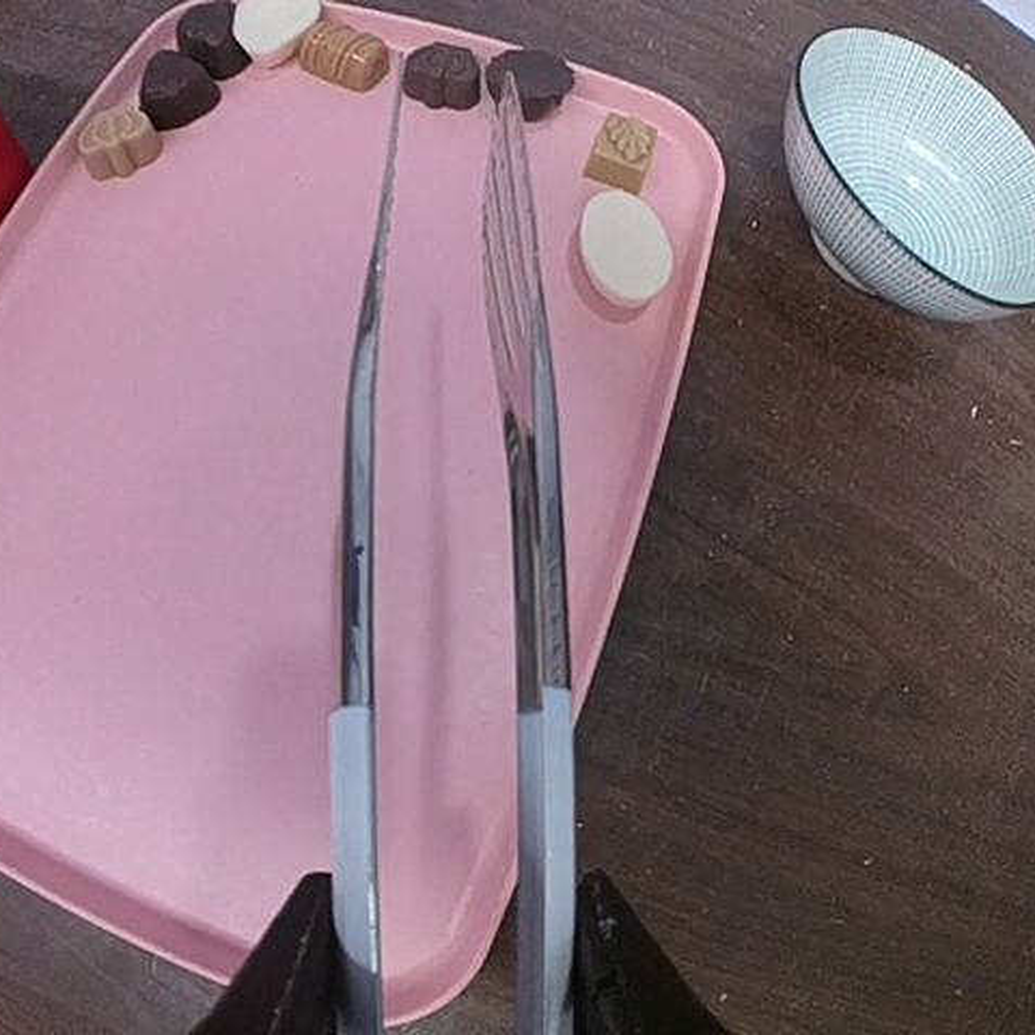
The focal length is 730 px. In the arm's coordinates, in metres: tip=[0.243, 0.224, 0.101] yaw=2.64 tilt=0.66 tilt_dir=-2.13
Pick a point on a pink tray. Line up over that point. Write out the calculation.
Pink tray: pixel (130, 540)
Going straight down, the gripper lands at: (441, 808)
Offset right in the picture: about -0.085 m
Offset up in the picture: about 0.071 m
Picture right, in the arm's axes = (cos(yaw), sin(yaw)) = (cos(2.64), sin(2.64)) = (-0.877, 0.481)
Picture up, in the arm's axes = (-sin(yaw), cos(yaw)) = (-0.481, -0.877)
Move = offset right * picture right + offset up * picture up = -0.085 * (-0.877, 0.481) + 0.071 * (-0.481, -0.877) = (0.040, -0.103) m
Target = tip + move = (0.243, 0.224) + (0.040, -0.103) = (0.283, 0.121) m
Length of the move = sqrt(0.040^2 + (-0.103)^2) = 0.110 m
Lined up to begin with (within 0.02 m)? 0.110 >= 0.02, so no
